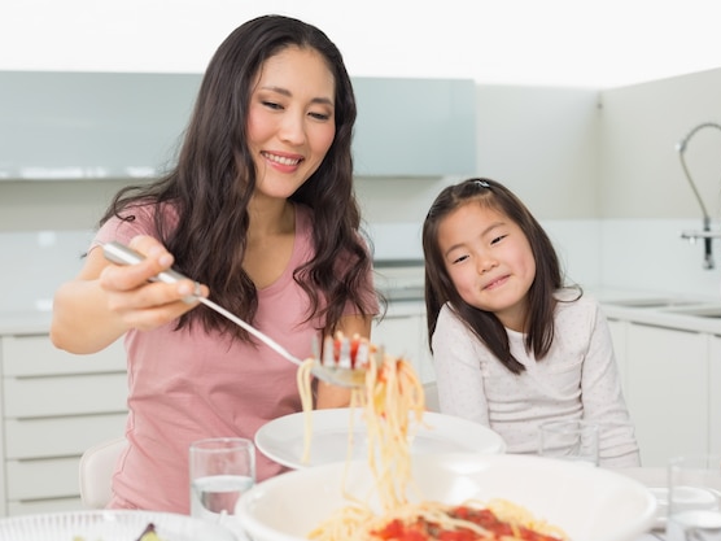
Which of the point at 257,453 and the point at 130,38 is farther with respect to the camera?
the point at 130,38

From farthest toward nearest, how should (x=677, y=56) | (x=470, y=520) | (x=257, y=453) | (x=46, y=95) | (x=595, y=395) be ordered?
(x=677, y=56), (x=46, y=95), (x=595, y=395), (x=257, y=453), (x=470, y=520)

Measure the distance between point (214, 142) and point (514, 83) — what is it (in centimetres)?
324

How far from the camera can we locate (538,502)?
42.3 inches

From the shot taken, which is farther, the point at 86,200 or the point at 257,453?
the point at 86,200

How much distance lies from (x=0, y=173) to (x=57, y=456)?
110cm

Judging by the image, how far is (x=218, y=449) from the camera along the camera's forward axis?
1066 millimetres

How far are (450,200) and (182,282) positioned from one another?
1045 millimetres

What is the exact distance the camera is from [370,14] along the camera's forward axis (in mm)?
4477

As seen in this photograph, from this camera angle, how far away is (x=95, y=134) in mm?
3740

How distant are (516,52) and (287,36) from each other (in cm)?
321

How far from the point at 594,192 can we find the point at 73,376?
107 inches

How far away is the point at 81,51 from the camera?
412cm

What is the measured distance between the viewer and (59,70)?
3.90 meters

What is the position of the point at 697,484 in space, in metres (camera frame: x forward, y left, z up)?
(0.99, -0.35, -0.22)

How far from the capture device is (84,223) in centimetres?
414

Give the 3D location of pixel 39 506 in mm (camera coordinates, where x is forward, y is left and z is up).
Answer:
(3550, 1188, -874)

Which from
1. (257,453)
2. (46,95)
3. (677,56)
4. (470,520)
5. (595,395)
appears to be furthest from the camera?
(677,56)

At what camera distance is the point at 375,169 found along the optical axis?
408 centimetres

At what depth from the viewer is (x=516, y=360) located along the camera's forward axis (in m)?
2.02

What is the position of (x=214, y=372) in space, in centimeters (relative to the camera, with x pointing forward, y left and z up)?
(166, 25, -18)

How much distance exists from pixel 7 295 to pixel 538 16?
2.79m

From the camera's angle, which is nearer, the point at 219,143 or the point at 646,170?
the point at 219,143
